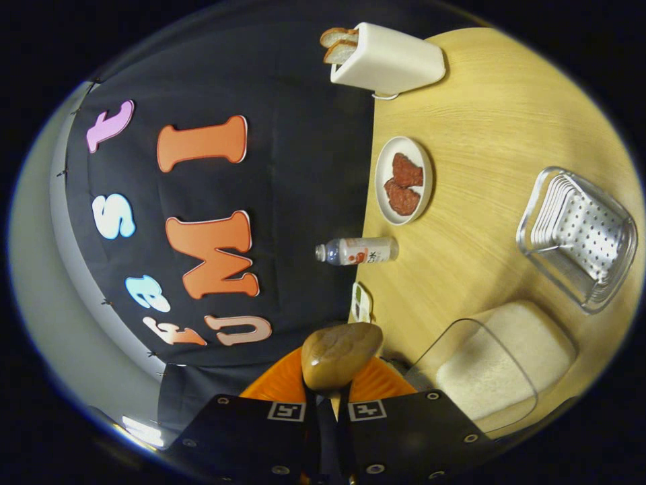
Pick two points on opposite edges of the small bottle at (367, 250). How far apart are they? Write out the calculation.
Real size ≈ 20.0 cm
Opposite edges: (315, 252), (397, 250)
Apparent size = sqrt((397 - 315)^2 + (252 - 250)^2) = 82 px
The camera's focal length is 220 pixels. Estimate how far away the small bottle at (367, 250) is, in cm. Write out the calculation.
Depth = focal length * real size / apparent size = 220 * 20.0 / 82 = 53.7 cm
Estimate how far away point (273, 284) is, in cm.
85.4
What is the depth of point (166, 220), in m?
0.617
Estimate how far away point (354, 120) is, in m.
0.577
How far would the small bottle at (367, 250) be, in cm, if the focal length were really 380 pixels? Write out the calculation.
Depth = focal length * real size / apparent size = 380 * 20.0 / 82 = 92.7 cm
